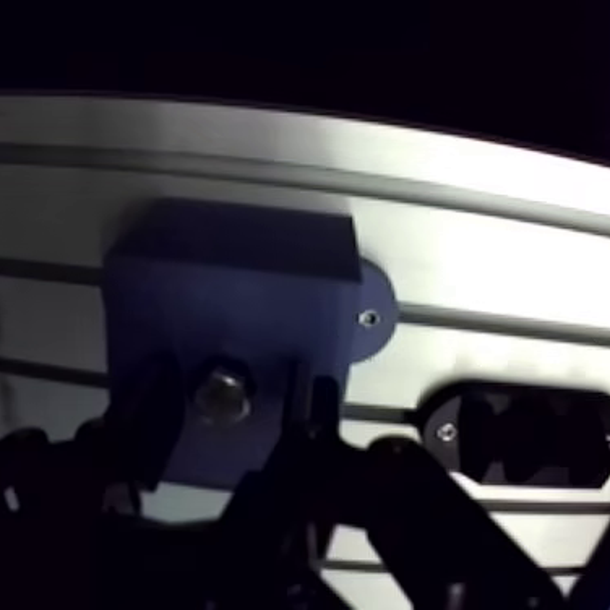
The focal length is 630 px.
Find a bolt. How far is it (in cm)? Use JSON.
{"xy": [221, 396], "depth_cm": 17.8}
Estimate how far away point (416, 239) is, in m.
0.241
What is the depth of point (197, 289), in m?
0.173
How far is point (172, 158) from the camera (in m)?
0.229
